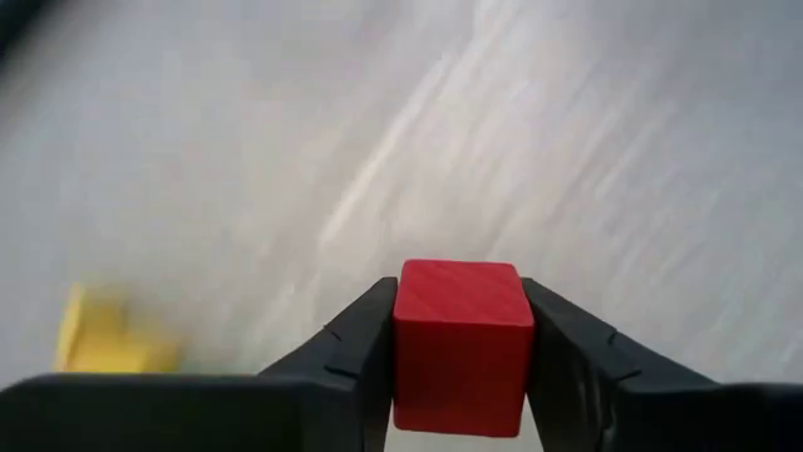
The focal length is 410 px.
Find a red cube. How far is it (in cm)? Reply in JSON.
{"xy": [458, 342], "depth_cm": 8.1}
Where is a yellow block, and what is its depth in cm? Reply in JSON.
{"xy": [95, 332], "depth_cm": 19.3}
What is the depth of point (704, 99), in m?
0.219
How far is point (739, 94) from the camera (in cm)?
22.0
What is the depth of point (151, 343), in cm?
19.9
